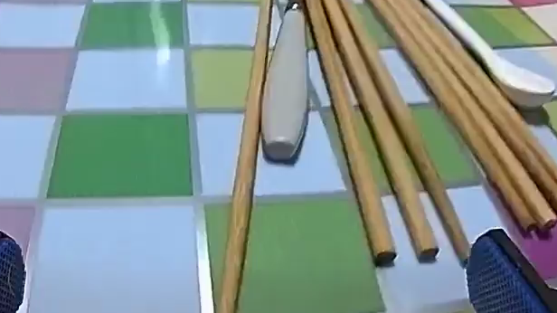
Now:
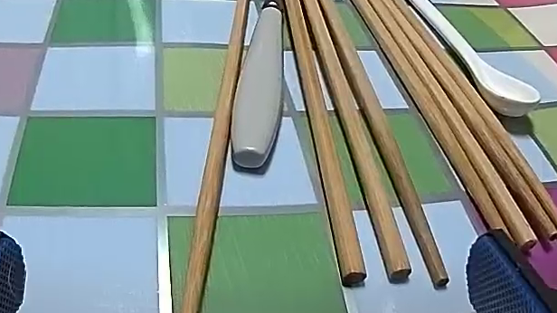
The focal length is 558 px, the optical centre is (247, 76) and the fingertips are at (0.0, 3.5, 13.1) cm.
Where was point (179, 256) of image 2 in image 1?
[216, 240]
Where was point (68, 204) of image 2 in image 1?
[106, 195]
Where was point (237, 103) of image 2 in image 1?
[266, 99]
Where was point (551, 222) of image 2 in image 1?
out of view
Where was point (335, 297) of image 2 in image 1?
[367, 276]
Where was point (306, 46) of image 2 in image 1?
[330, 46]
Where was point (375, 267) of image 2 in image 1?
[404, 247]
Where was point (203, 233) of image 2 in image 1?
[240, 220]
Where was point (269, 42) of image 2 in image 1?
[293, 42]
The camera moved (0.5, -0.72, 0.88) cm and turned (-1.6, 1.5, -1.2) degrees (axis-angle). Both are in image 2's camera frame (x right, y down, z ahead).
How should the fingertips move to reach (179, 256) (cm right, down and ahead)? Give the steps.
Match in image 1: (216, 240)
Lens distortion: too large to triangulate
Estimated depth ≈ 15.1 cm
Right of the camera ≈ -1.9 cm
Down from the camera ≈ 5.1 cm
Offset = (right, down, depth) - fingertips = (-1.9, 5.1, 15.1) - (0.0, 3.5, 13.1) = (-1.9, 1.6, 2.0) cm
If I closed now, would that point be between the fingertips? no
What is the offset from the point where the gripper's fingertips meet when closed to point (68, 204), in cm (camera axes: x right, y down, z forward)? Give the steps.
Match in image 1: (106, 195)
Lens distortion: too large to triangulate
Estimated depth ≈ 16.1 cm
Right of the camera ≈ -5.5 cm
Down from the camera ≈ 3.9 cm
Offset = (right, down, depth) - fingertips = (-5.5, 3.9, 16.1) - (0.0, 3.5, 13.1) = (-5.5, 0.4, 3.0) cm
If I closed now, would that point be between the fingertips? no
